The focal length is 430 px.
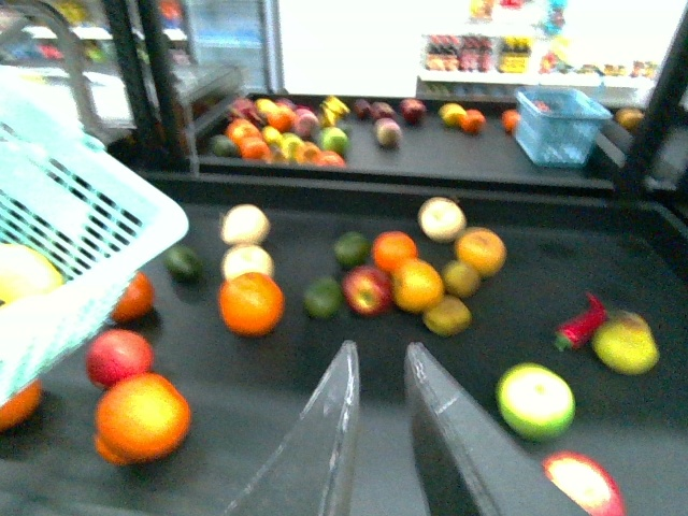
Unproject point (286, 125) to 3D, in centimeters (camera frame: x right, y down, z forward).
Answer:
(-21.4, -51.5, 159.5)

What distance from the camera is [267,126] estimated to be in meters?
1.620

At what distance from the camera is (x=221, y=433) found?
0.537 meters

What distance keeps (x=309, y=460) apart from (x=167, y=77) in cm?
112.3

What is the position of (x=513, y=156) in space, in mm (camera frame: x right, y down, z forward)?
(544, -343, 1370)

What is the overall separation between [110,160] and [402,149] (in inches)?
43.91

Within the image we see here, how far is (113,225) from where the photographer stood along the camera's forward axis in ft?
1.430

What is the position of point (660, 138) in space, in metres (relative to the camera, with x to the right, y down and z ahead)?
(0.648, -0.256, 0.867)

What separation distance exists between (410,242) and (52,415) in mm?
616

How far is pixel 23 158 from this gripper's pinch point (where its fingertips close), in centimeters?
48.8

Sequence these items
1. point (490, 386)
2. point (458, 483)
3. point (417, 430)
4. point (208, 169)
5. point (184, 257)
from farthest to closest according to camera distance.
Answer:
point (208, 169) > point (184, 257) > point (490, 386) > point (417, 430) > point (458, 483)

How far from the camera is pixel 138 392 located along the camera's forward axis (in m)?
0.491

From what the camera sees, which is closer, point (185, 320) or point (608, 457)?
point (608, 457)

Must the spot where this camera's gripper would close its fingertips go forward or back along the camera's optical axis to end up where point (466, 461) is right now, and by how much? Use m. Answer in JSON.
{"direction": "back", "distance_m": 0.036}

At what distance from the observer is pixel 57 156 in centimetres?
42.3

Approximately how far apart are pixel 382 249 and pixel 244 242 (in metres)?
0.291

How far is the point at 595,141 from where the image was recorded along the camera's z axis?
4.165ft

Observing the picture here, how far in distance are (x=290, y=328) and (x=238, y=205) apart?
18.77 inches

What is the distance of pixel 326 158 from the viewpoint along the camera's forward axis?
1.247m

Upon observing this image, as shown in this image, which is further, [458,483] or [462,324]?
[462,324]

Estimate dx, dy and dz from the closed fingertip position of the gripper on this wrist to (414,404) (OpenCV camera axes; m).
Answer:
(0.007, 0.007, -0.010)

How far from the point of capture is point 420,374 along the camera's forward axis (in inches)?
3.36

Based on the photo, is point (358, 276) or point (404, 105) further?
point (404, 105)

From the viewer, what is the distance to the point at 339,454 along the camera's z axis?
0.212 feet

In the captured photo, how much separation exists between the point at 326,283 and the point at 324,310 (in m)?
0.050

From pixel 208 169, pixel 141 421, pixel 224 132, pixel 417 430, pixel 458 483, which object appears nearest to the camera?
pixel 458 483

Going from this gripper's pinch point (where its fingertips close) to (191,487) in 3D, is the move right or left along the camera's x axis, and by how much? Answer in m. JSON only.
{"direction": "left", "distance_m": 0.181}
